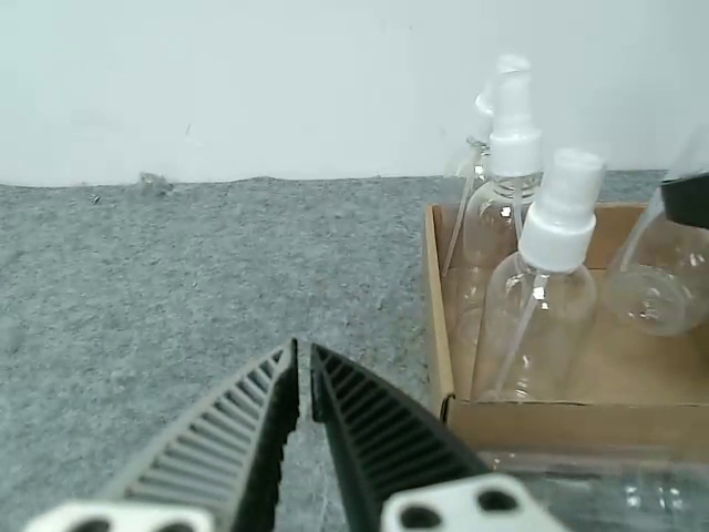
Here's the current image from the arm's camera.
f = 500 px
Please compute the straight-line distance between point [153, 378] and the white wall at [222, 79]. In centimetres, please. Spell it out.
thirty-two centimetres
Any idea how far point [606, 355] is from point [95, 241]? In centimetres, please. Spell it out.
forty-four centimetres
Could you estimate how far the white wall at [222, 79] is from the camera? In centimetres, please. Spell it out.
fifty-one centimetres
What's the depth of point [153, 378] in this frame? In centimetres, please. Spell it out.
thirty-three centimetres
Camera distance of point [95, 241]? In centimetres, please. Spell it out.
forty-seven centimetres
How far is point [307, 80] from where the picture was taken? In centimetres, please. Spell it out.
fifty-one centimetres
